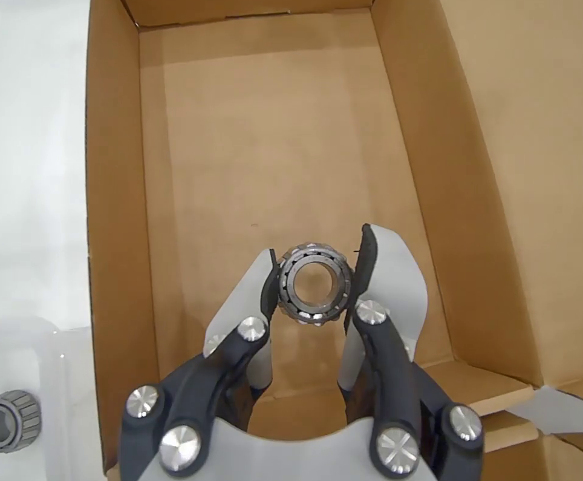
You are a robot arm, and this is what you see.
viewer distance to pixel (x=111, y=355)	5.5 in
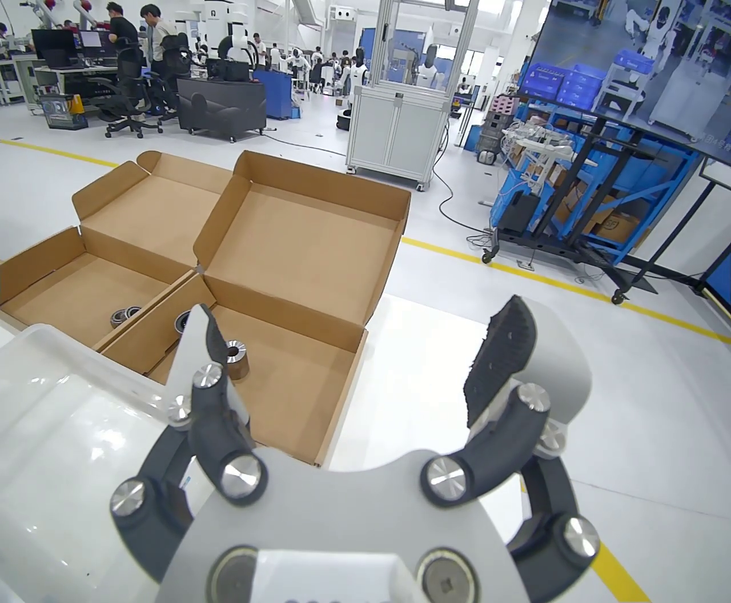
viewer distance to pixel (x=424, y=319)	22.2 in
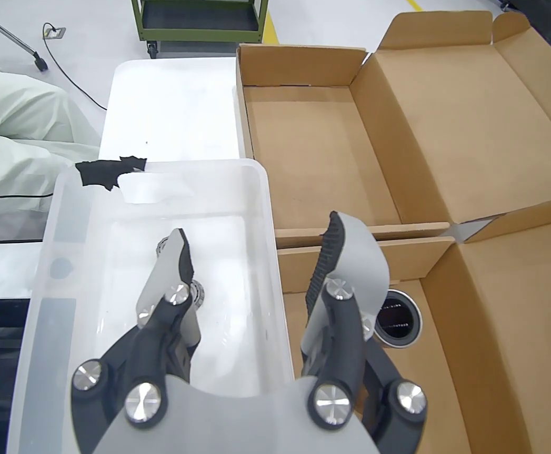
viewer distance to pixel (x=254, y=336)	10.6 in
